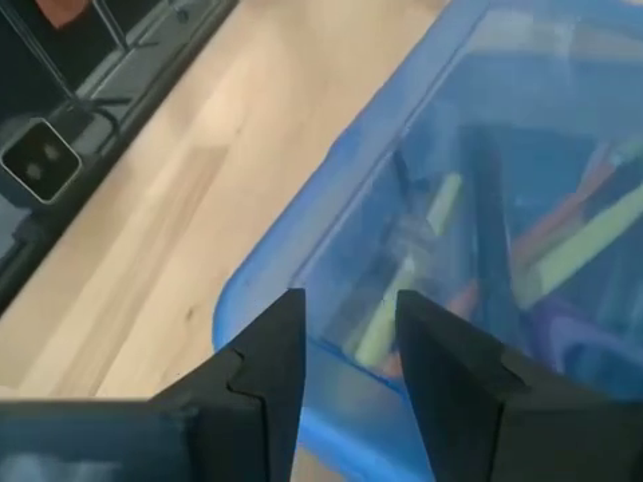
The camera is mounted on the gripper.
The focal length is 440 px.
> distance camera the spot at pixel <174, 271>
In inches, please.
Roughly 8.9 inches.
> distance camera the spot at pixel <127, 50>
In inches, please.
Roughly 89.3 inches.
> distance camera the spot at pixel <590, 462>
In inches, please.
Roughly 1.7 inches.
